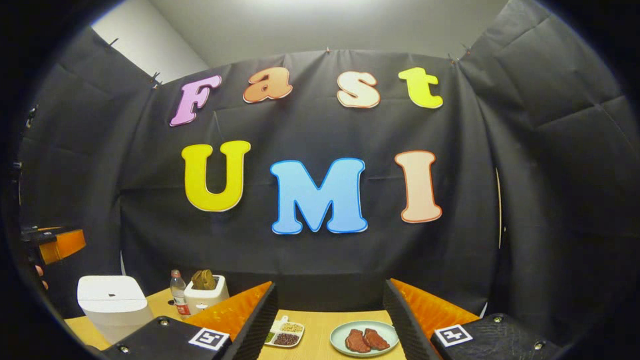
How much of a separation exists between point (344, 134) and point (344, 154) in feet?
0.303

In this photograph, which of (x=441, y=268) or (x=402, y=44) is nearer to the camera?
(x=441, y=268)

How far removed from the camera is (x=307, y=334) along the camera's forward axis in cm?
49.1

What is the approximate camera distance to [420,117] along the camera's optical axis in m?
0.783

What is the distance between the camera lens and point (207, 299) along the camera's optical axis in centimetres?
47.7

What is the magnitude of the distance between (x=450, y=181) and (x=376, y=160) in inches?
12.26

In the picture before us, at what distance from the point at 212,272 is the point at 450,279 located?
0.957 meters

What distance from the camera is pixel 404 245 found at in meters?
0.688

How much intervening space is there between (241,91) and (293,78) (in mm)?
246

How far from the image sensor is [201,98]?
85.8 cm

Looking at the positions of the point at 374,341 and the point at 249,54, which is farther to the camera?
the point at 249,54

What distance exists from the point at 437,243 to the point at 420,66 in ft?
3.076

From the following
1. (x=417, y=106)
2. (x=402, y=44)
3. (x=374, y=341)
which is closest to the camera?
(x=374, y=341)

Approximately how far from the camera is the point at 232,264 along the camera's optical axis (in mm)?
729

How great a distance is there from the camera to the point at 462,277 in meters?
0.613

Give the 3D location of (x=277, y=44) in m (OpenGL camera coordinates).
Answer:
(-0.464, 1.626, -1.775)

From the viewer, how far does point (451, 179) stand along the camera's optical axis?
2.350 ft

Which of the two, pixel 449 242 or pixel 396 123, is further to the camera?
pixel 396 123

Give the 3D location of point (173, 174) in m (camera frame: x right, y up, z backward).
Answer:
(-0.656, 0.043, -0.795)

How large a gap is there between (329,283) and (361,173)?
475 millimetres

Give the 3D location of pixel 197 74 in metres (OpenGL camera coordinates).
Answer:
(-0.688, 0.679, -0.906)

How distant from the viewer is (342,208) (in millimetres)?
747

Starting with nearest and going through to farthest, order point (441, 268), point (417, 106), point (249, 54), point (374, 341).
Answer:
point (374, 341)
point (441, 268)
point (417, 106)
point (249, 54)
